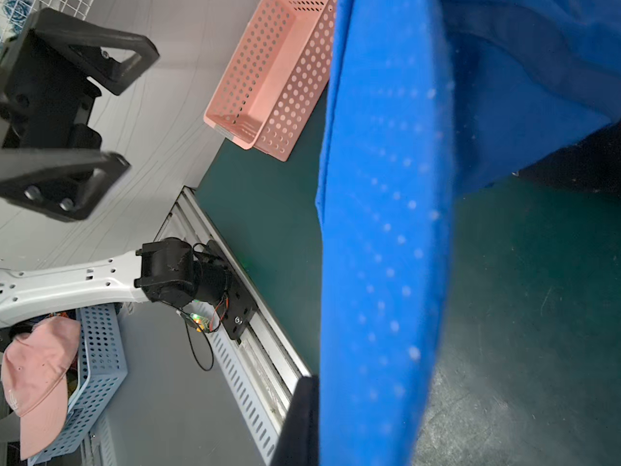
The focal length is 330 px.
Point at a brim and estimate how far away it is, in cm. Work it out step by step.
Position in the image: (42, 422)
Endpoints: (33, 408), (58, 433)
Span in pixels = sqrt((58 - 33)**2 + (433 - 408)**2) = 35 px
Actual span ~ 7.0 cm
Depth = focal length * actual span / span in pixels = 330 * 7.0 / 35 = 66.0 cm
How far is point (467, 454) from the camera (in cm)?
30.9
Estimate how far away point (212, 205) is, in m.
0.707
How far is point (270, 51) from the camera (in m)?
0.682
